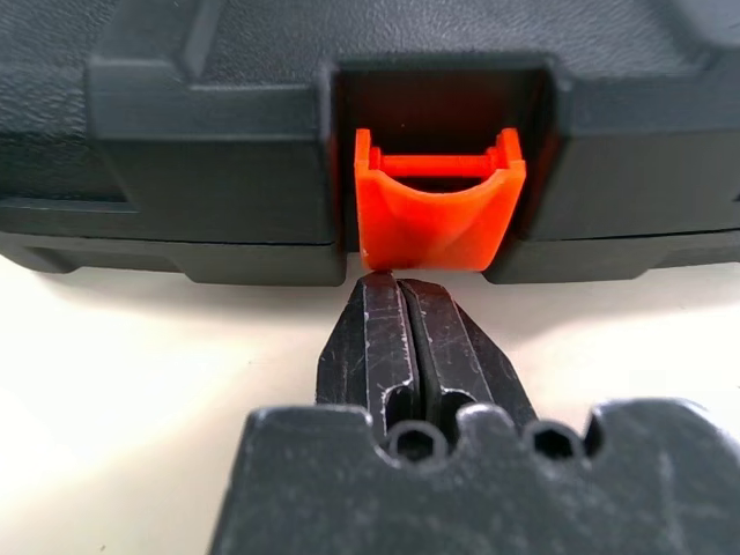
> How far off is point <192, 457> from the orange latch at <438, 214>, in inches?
2.9 inches
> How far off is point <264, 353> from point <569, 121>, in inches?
3.1 inches
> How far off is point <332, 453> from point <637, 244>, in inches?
2.9 inches
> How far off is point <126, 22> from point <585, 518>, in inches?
3.4 inches
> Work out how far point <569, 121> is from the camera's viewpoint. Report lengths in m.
0.063 metres
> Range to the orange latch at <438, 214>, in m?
0.072 metres
